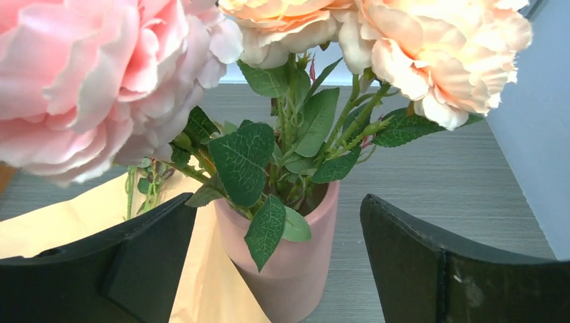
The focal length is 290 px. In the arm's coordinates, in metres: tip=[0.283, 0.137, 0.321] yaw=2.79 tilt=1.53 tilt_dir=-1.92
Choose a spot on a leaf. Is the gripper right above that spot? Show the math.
Leaf: pixel (264, 233)
Spot straight below the gripper: (277, 221)
Gap right in the picture ≈ -0.008 m
Gap up in the picture ≈ -0.007 m
Picture right, in the arm's axes = (cos(yaw), sin(yaw)) = (cos(2.79), sin(2.79)) = (-0.939, 0.344)
Picture up, in the arm's axes = (-sin(yaw), cos(yaw)) = (-0.344, -0.939)
Move = gap right × picture right + gap up × picture up = -0.008 × (-0.939, 0.344) + (-0.007) × (-0.344, -0.939) = (0.010, 0.004) m
Goal = tip + move = (0.283, 0.137) + (0.010, 0.004) = (0.293, 0.141) m
Length of the move = √(0.010² + 0.004²) = 0.011 m
Lined up (within 0.02 m)? 0.011 < 0.02, so yes
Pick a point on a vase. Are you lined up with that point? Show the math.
Vase: pixel (288, 285)
Spot straight below the gripper: (277, 221)
Gap right in the picture ≈ 0.003 m
Gap up in the picture ≈ -0.006 m
Picture right, in the arm's axes = (cos(yaw), sin(yaw)) = (cos(2.79), sin(2.79)) = (-0.939, 0.344)
Picture up, in the arm's axes = (-sin(yaw), cos(yaw)) = (-0.344, -0.939)
Move = gap right × picture right + gap up × picture up = 0.003 × (-0.939, 0.344) + (-0.006) × (-0.344, -0.939) = (-0.001, 0.007) m
Goal = tip + move = (0.283, 0.137) + (-0.001, 0.007) = (0.282, 0.144) m
Length of the move = √((-0.001)² + 0.007²) = 0.007 m
Lined up (within 0.02 m)? 0.007 < 0.02, so yes
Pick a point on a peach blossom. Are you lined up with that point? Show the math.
Peach blossom: pixel (438, 46)
Spot straight below the gripper: (277, 221)
Gap right in the picture ≈ 0.064 m
Gap up in the picture ≈ 0.023 m
Picture right, in the arm's axes = (cos(yaw), sin(yaw)) = (cos(2.79), sin(2.79)) = (-0.939, 0.344)
Picture up, in the arm's axes = (-sin(yaw), cos(yaw)) = (-0.344, -0.939)
Move = gap right × picture right + gap up × picture up = 0.064 × (-0.939, 0.344) + 0.023 × (-0.344, -0.939) = (-0.068, 0.000) m
Goal = tip + move = (0.283, 0.137) + (-0.068, 0.000) = (0.215, 0.137) m
Length of the move = √((-0.068)² + 0.000²) = 0.068 m
Lined up (within 0.02 m)? 0.068 ≥ 0.02, so no
